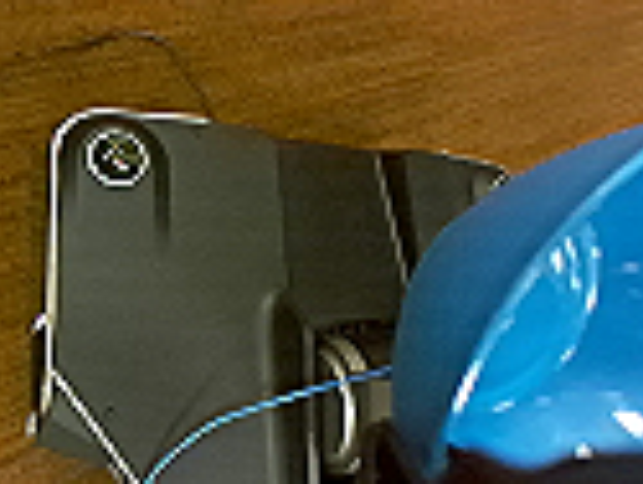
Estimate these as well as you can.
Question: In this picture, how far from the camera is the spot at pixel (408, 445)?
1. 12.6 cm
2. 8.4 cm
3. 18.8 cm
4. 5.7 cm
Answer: 1. 12.6 cm

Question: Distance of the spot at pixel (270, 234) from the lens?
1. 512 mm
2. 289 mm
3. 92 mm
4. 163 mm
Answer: 1. 512 mm

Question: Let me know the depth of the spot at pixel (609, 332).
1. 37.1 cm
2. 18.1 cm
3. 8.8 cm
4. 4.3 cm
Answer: 2. 18.1 cm

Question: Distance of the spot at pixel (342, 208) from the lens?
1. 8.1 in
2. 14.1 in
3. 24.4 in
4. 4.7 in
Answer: 3. 24.4 in

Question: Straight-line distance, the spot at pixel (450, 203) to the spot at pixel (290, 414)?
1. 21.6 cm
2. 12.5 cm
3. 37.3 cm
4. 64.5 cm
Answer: 3. 37.3 cm

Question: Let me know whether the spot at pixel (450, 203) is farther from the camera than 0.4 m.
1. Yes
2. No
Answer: 1. Yes

